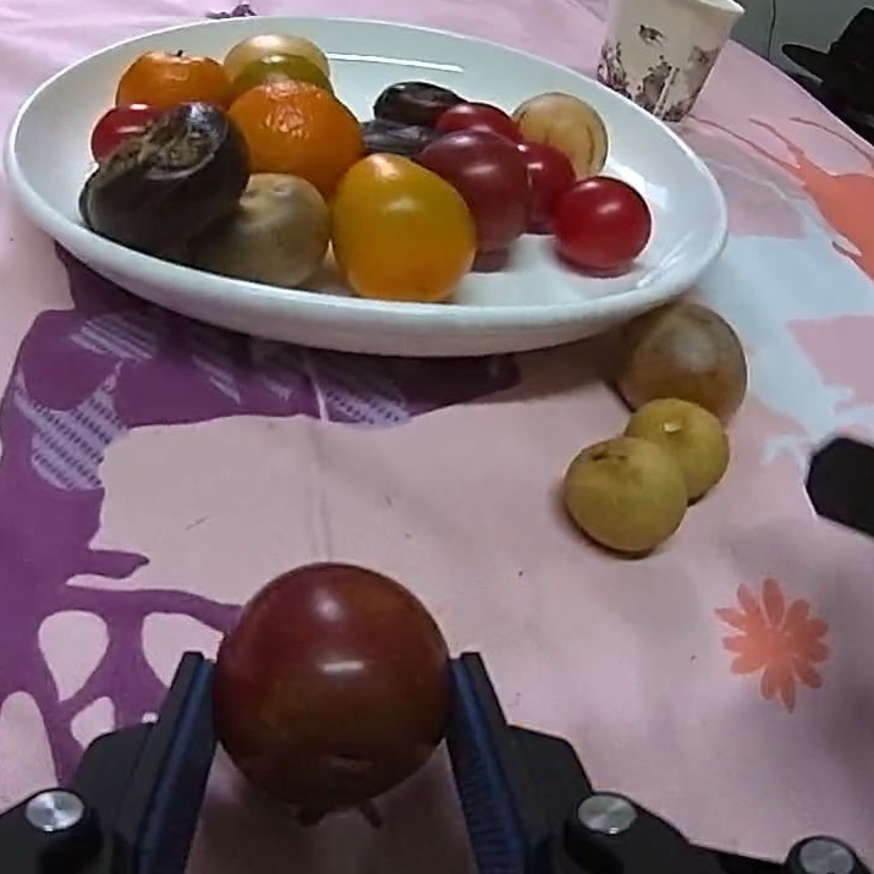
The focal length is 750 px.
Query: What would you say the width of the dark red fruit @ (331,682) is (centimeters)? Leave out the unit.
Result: 4
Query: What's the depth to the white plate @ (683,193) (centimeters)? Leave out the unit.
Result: 24
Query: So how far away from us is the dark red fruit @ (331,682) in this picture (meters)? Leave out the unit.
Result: 0.10
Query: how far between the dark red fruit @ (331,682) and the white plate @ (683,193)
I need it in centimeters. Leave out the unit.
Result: 24
